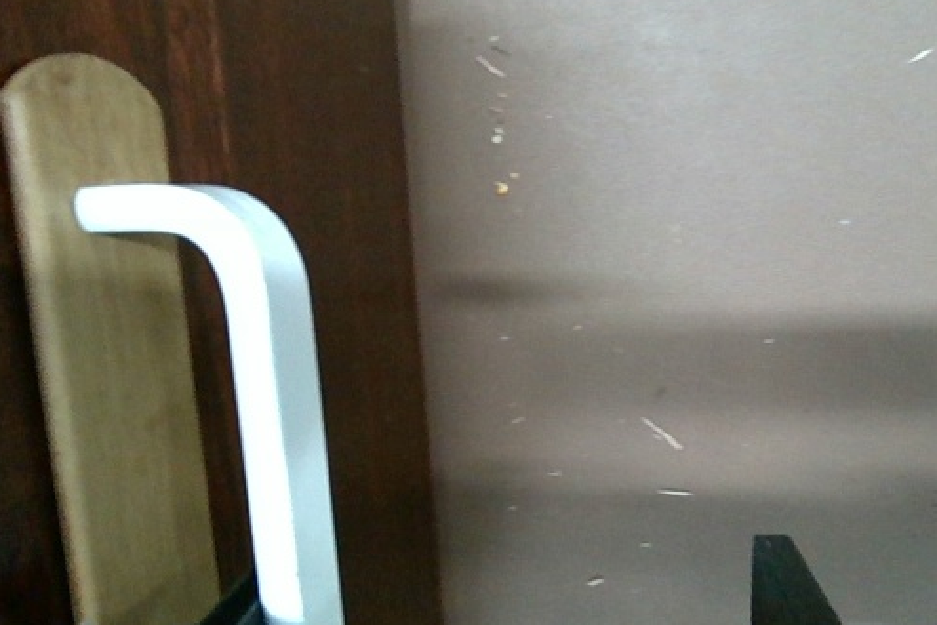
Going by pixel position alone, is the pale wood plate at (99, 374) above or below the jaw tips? Above
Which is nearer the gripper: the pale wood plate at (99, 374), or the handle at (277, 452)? The handle
